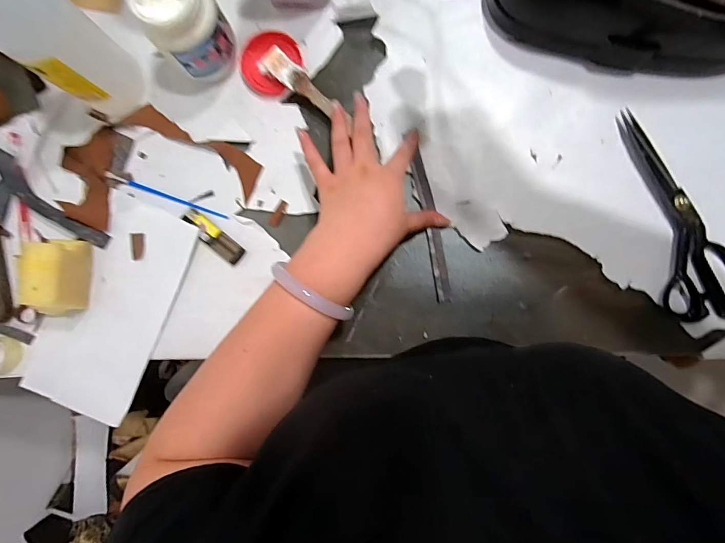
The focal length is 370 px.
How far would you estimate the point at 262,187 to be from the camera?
16.83 inches

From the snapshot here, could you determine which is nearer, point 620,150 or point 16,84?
point 620,150

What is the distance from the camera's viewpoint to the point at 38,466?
27.72 inches

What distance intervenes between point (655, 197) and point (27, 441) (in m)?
1.061

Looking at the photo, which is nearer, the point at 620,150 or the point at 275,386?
the point at 275,386

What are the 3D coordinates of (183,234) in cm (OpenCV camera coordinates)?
(-20.1, -4.2, 41.9)

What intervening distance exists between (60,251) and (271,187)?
0.226 meters

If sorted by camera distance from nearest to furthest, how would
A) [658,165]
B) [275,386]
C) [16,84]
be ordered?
1. [275,386]
2. [658,165]
3. [16,84]

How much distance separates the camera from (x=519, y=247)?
1.331ft

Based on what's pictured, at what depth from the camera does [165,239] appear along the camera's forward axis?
0.422 m

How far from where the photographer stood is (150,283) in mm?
425

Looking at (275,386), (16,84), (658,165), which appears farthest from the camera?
(16,84)

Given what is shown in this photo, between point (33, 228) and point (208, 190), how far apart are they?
8.44 inches

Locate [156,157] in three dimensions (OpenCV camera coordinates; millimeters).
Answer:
(-242, -135, 439)

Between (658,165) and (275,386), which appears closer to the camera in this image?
(275,386)

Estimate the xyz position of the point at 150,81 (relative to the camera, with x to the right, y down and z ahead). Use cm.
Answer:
(-25.0, -22.4, 44.0)

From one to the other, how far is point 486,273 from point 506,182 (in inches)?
4.13

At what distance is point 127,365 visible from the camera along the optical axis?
1.406ft

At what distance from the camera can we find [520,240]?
1.327 feet

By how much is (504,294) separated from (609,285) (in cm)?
11.3

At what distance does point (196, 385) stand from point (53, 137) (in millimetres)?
354

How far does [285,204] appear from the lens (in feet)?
1.404

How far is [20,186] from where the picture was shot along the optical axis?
43.9 cm
